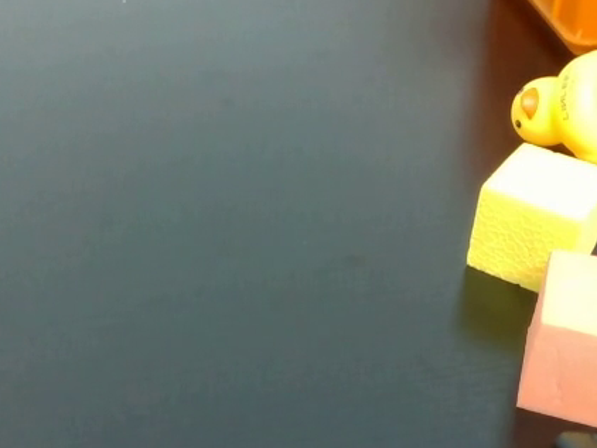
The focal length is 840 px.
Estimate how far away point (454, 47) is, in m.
0.424
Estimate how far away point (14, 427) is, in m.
0.245
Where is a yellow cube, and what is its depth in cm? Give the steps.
Pixel: (543, 201)
Opposite edges: (516, 283), (559, 154)
Apparent size = sqrt((559 - 516)**2 + (283 - 154)**2) = 136 px
Real size ~ 4.6 cm
Distance = focal length * real size / apparent size = 840 * 4.6 / 136 = 28.4 cm
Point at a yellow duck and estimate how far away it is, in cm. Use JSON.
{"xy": [590, 109], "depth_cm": 31.9}
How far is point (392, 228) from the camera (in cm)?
31.3
